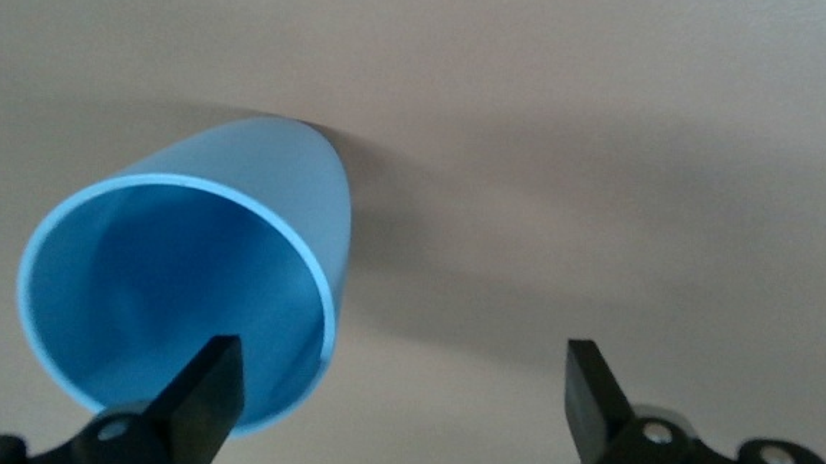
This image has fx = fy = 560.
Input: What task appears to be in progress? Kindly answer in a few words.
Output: Possibly approaching a cup to grasp it.
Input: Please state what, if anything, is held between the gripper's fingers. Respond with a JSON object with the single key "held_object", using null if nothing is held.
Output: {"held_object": null}
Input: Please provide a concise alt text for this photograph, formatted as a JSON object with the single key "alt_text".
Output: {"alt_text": "A blue cup on a plain pale surface, with two black gripper fingers at the lower edge of the view."}
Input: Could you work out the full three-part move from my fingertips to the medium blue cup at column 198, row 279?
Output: Head 7.8 centimetres left, 0.9 centimetres up and 3.7 centimetres forward.
